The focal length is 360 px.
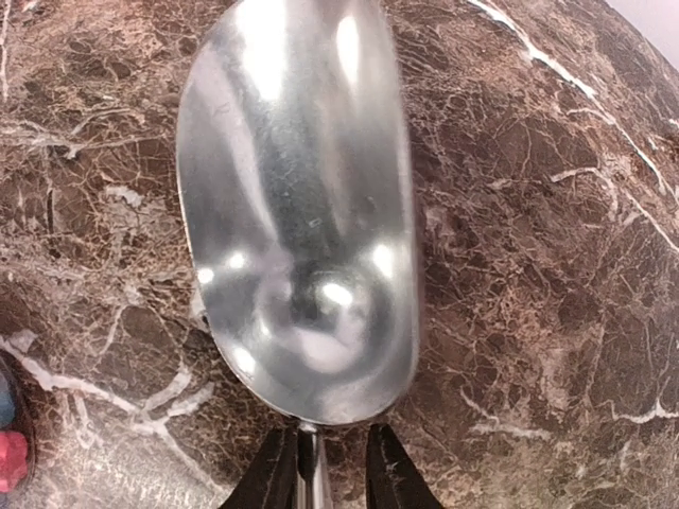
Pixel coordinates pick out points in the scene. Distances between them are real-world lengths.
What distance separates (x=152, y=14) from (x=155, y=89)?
0.145 ft

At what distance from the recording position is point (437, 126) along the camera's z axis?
0.14 meters

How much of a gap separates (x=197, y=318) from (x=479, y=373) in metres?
0.11

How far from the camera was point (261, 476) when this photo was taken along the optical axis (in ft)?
0.22

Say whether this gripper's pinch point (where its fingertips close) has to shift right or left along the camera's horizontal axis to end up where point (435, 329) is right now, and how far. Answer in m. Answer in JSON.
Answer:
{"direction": "right", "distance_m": 0.038}

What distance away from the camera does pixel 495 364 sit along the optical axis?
13.0 centimetres

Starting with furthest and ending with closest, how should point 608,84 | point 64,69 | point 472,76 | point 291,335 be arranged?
point 608,84 → point 472,76 → point 64,69 → point 291,335

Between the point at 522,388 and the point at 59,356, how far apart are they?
0.18 meters

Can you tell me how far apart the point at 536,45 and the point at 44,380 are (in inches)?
11.24

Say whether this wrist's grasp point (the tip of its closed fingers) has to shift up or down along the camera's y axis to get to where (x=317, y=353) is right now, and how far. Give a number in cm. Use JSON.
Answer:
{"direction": "up", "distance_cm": 2.7}

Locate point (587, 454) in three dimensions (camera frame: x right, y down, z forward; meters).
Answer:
(0.132, 0.102, 0.134)

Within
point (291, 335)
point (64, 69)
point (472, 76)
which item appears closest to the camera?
point (291, 335)

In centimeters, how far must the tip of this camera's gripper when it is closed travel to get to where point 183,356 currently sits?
5.5

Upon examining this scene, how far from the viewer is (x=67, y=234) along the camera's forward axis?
0.11 metres

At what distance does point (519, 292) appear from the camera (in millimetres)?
136

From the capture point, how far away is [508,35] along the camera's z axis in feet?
0.52

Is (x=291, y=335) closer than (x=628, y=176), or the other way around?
(x=291, y=335)

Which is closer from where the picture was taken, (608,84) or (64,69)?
(64,69)

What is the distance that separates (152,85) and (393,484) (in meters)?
0.15

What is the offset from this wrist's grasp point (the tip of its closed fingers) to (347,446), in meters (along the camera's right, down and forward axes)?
(0.006, 0.015, 0.022)

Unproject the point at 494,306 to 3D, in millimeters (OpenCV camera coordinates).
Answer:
(66, 21, 133)

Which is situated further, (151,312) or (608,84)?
(608,84)

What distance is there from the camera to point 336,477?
0.11 metres

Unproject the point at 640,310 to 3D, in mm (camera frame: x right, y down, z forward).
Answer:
(176, 31, 152)

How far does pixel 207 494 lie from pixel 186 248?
8.8cm

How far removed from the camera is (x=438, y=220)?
133 mm

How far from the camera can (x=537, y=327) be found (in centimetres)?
13.6
